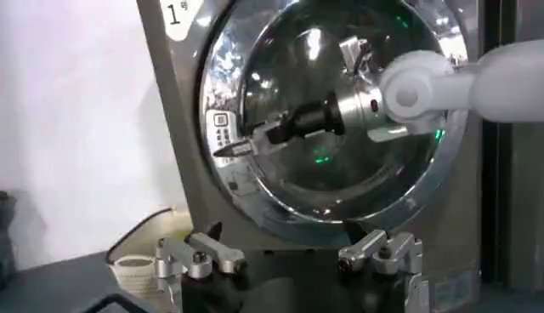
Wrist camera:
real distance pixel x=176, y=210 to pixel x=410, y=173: 92.7 centimetres
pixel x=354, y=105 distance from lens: 38.3 centimetres
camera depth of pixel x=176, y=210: 117.4 centimetres
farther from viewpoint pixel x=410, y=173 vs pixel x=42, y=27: pixel x=42, y=27
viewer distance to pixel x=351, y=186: 61.4 centimetres
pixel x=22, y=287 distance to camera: 126.5 centimetres
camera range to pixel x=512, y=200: 67.1 centimetres
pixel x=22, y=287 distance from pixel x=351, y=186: 154.8 centimetres
